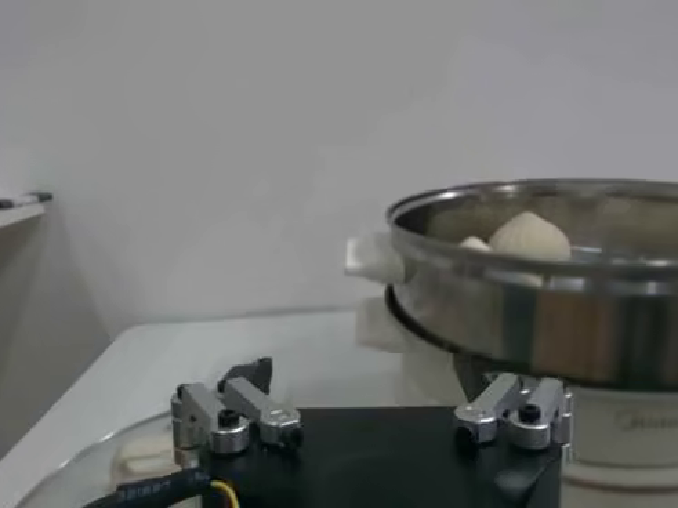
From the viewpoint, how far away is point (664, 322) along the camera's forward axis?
228 millimetres

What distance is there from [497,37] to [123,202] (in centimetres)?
58.7

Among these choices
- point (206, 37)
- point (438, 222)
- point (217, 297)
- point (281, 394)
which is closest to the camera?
point (438, 222)

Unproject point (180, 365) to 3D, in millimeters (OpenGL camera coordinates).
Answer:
(-210, -147, -599)

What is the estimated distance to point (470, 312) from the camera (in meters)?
0.276

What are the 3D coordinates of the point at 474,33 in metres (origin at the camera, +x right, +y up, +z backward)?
(0.186, 0.302, -0.622)

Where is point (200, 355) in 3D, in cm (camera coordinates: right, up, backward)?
(-18.9, -13.9, -62.0)

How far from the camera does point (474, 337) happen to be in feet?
0.916

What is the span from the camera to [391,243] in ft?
1.141

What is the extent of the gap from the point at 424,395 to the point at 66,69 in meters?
0.634

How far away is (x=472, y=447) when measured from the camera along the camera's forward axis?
0.148 m

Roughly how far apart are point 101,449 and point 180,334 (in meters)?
0.248

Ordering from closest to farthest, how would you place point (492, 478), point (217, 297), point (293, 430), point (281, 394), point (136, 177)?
point (492, 478) < point (293, 430) < point (281, 394) < point (136, 177) < point (217, 297)

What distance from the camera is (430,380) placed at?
330 millimetres

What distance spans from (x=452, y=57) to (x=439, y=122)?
8.8cm

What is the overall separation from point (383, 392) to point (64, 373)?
22.34 inches

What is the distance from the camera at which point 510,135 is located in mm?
663

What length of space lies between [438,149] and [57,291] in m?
0.632

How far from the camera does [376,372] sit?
1.815 feet

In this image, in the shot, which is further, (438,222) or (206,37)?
(206,37)

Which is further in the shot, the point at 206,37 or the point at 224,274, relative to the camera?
the point at 224,274

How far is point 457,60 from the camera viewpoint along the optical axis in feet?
2.072
